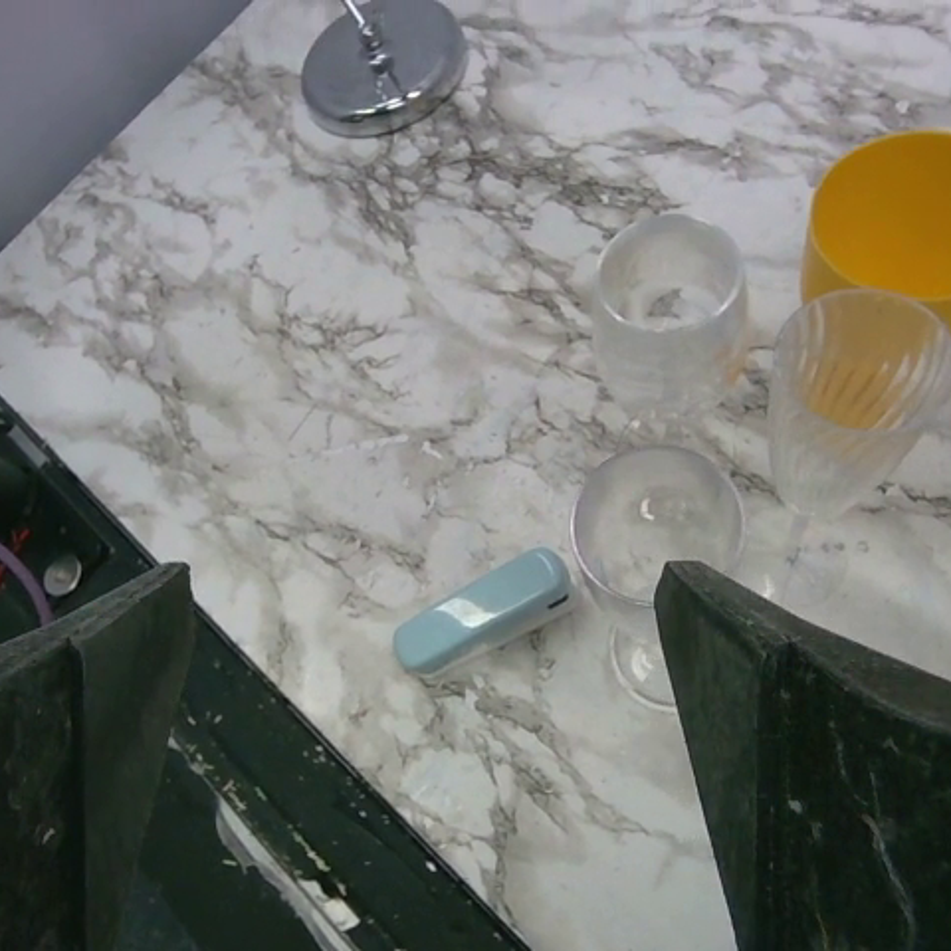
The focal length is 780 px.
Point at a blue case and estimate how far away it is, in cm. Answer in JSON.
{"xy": [526, 593], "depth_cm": 40.7}
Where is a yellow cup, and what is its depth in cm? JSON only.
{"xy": [926, 216], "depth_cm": 33.4}
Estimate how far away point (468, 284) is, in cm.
55.6
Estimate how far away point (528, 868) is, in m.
0.402
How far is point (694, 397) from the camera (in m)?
0.337
